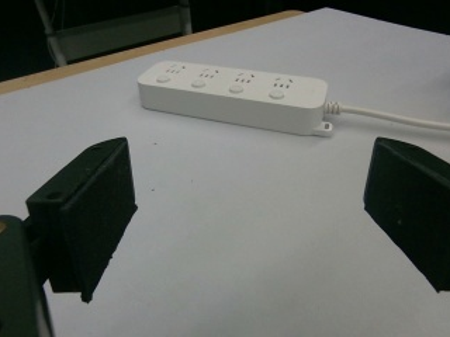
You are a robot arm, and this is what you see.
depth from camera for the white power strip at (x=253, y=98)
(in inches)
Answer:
12 in
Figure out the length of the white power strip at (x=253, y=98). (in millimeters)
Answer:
196 mm
